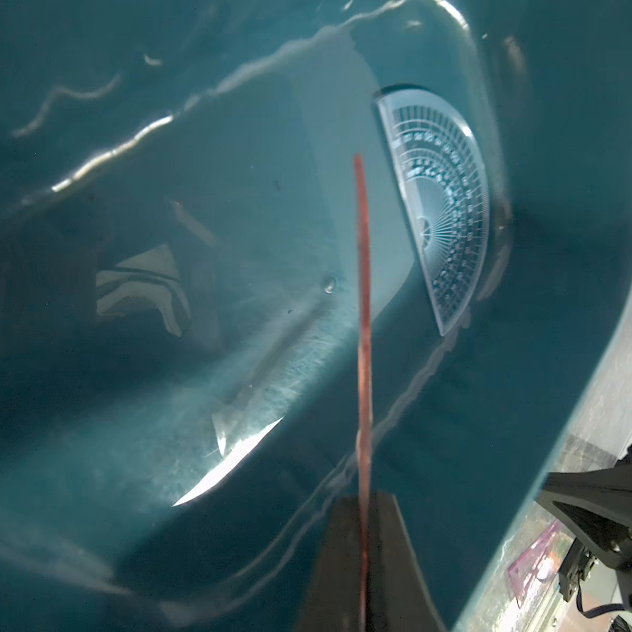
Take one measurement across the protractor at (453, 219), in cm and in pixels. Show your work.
True size ≈ 9.1 cm
Endpoints: (416, 87), (474, 292)
Size in pixels = √((474 - 416)² + (292 - 87)²) = 213 px
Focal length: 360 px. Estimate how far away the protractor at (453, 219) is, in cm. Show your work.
Depth = focal length · true size / size in pixels = 360 · 9.1 / 213 = 15.4 cm
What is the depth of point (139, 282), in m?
0.09
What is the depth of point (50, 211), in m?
0.07
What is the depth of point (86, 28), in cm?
7.1
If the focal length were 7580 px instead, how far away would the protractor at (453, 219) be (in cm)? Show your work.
Depth = focal length · true size / size in pixels = 7580 · 9.1 / 213 = 323.8 cm
